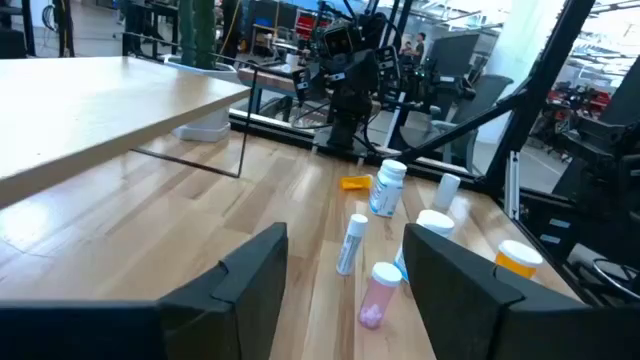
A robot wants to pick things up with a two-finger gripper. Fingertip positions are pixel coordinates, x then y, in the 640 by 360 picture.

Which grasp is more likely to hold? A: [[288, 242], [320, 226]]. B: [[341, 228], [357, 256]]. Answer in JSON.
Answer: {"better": "B", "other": "misses"}

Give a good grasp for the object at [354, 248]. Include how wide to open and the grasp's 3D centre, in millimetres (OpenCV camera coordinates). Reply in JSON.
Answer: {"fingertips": [[342, 226], [364, 259]], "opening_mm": 60, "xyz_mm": [34, 65, 357]}

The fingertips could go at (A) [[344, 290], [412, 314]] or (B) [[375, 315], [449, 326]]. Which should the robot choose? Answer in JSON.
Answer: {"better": "A", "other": "slips"}

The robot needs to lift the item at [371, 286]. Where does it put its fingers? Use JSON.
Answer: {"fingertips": [[354, 286], [403, 308]]}

